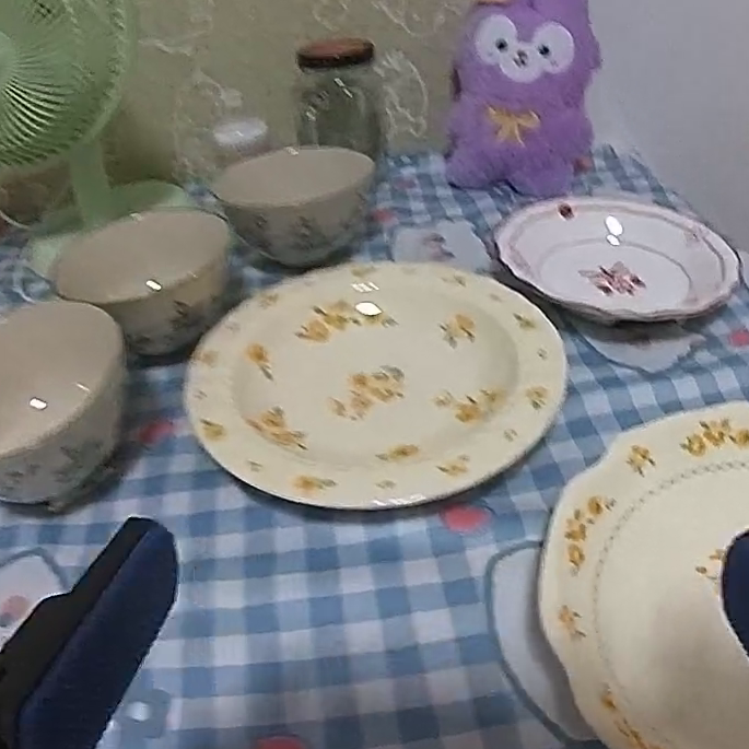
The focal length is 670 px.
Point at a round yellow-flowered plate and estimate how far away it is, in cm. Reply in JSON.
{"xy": [376, 398], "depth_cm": 37.9}
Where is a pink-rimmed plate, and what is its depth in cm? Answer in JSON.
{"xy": [615, 261], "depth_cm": 50.2}
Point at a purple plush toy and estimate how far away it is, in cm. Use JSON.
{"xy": [524, 84], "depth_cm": 57.4}
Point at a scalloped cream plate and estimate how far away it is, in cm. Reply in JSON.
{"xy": [658, 609], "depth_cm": 25.8}
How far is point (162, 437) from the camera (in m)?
0.36
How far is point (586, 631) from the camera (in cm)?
23.3
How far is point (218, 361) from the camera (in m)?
0.36
